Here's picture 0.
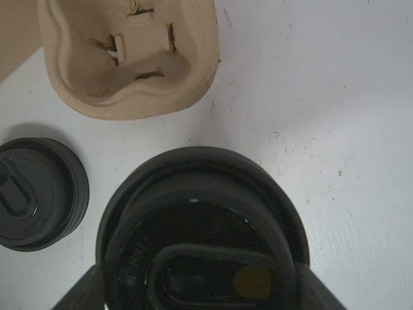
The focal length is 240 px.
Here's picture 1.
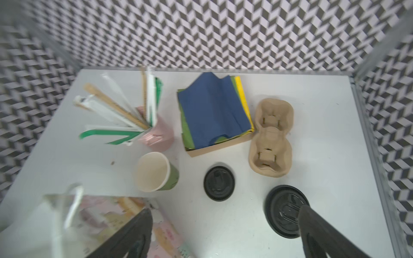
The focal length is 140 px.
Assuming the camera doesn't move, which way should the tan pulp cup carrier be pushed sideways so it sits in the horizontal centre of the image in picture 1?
left
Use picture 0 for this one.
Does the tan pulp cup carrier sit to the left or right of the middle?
left
